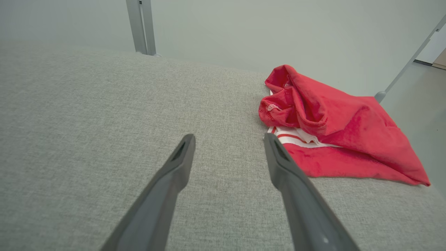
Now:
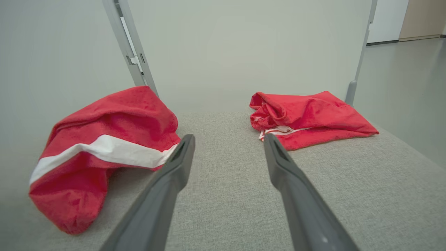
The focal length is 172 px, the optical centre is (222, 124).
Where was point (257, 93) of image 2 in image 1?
[284, 67]
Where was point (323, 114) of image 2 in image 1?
[372, 134]
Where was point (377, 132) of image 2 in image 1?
[428, 184]
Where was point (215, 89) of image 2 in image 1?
[225, 46]
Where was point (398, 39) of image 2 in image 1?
[432, 63]
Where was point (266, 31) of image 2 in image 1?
out of view
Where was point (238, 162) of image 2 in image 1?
[218, 171]
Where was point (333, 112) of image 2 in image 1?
[383, 134]
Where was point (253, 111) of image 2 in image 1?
[268, 91]
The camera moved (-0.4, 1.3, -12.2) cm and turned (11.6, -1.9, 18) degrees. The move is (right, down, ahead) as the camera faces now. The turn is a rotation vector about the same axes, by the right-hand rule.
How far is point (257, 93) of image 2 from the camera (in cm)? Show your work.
In image 1: (284, 67)
Lens distortion: small
Without the rotation = (284, 67) rotated by (-11.6, 1.9, -18) degrees = (272, 87)
Parallax in x = 272 − 257 = 15 px
Pixels from centre = 272 − 222 = 50 px
Depth = (focal length × move right − pixels from centre × move ahead) ÷ parallax = (172 × (-0.4) − 50 × (-12.2)) ÷ 15 = (-68.8 − (-610)) ÷ 15 = 541.2 ÷ 15 = 36.1 cm
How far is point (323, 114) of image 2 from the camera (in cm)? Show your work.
In image 1: (372, 134)
Lens distortion: small
Without the rotation = (372, 134) rotated by (-11.6, 1.9, -18) degrees = (384, 120)
Parallax in x = 384 − 323 = 61 px
Pixels from centre = 384 − 222 = 162 px
Depth = (focal length × move right − pixels from centre × move ahead) ÷ parallax = (172 × (-0.4) − 162 × (-12.2)) ÷ 61 = (-68.8 − (-1976.4)) ÷ 61 = 1907.6 ÷ 61 = 31.3 cm
